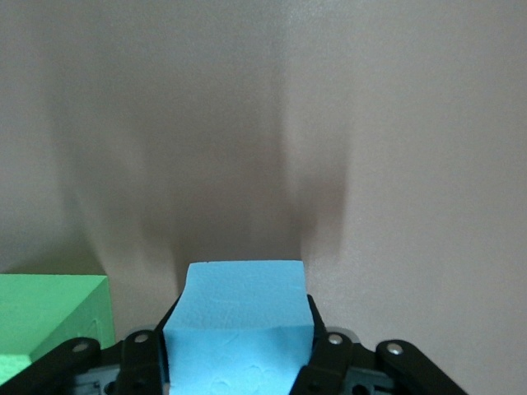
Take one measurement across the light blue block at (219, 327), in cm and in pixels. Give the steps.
True size: about 5.4 cm
Edges: (165, 327), (313, 327)
Apparent size = 313 - 165 = 148 px
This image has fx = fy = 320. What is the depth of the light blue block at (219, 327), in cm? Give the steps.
Depth = focal length * true size / apparent size = 320 * 5.4 / 148 = 11.7 cm
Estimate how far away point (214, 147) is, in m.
0.16
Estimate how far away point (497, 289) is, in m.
0.18
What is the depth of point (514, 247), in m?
0.17
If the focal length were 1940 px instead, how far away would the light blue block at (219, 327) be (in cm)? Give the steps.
Depth = focal length * true size / apparent size = 1940 * 5.4 / 148 = 70.8 cm
